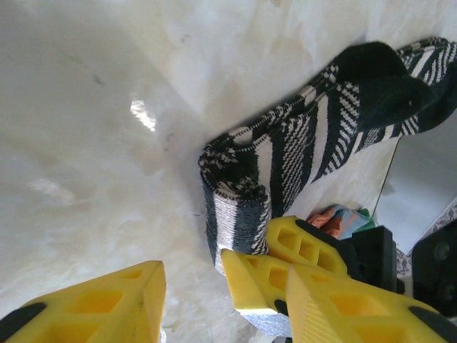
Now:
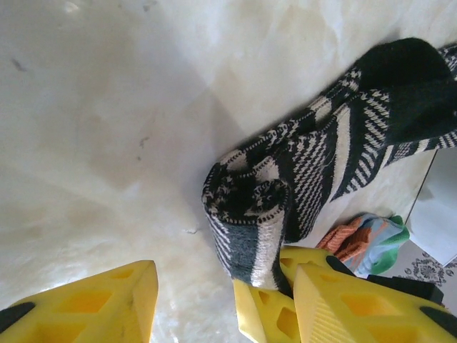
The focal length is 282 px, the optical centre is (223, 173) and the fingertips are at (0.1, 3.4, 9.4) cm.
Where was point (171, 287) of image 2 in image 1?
[176, 265]
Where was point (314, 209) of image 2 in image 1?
[295, 184]
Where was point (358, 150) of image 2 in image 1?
[335, 135]
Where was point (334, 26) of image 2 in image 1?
[310, 49]
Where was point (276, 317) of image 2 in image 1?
[267, 276]
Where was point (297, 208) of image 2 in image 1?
[282, 183]
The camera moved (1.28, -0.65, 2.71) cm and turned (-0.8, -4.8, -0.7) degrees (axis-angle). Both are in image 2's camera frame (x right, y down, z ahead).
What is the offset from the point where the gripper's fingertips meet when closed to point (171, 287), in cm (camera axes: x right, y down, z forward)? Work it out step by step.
Same point in image 1: (176, 265)
Lens distortion: small
Without the rotation = (176, 265) rotated by (0.8, 4.8, 0.7) degrees = (199, 259)
Disparity in x = 199 - 171 = 28 px
Pixels from centre = 199 - 223 = -24 px
Depth = (focal length * move right - pixels from centre * move ahead) / disparity = (282 * 1.28 - (-24) * 2.71) / 28 = (360.96 - (-65.04)) / 28 = 426 / 28 = 15.2 cm
Right of the camera = (x - centre x) * depth / focal length = (171 - 223) * 15.2 / 282 = -2.8 cm
Down from the camera = (y - centre y) * depth / focal length = (287 - 173) * 15.2 / 282 = 6.1 cm
From the fingertips = (right, down, depth) - fingertips = (-2.8, 6.1, 15.2) - (0.1, 3.4, 9.4) = (-2.9, 2.7, 5.8) cm
Would closing now pinch that exact spot? no
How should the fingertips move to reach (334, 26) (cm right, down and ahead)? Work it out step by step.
Same point in image 1: (310, 49)
Lens distortion: small
Without the rotation = (310, 49) rotated by (0.8, 4.8, 0.7) degrees = (339, 42)
Disparity in y = 42 - 26 = 16 px
Pixels from centre = 42 - 173 = -131 px
Depth = (focal length * move down - pixels from centre * move ahead) / disparity = (282 * (-0.65) - (-131) * 2.71) / 16 = (-183.3 - (-355.01)) / 16 = 171.71 / 16 = 10.7 cm
Right of the camera = (x - centre x) * depth / focal length = (334 - 223) * 10.7 / 282 = 4.2 cm
Down from the camera = (y - centre y) * depth / focal length = (26 - 173) * 10.7 / 282 = -5.6 cm
From the fingertips = (right, down, depth) - fingertips = (4.2, -5.6, 10.7) - (0.1, 3.4, 9.4) = (4.1, -9.0, 1.3) cm
Would closing now pinch that exact spot? no
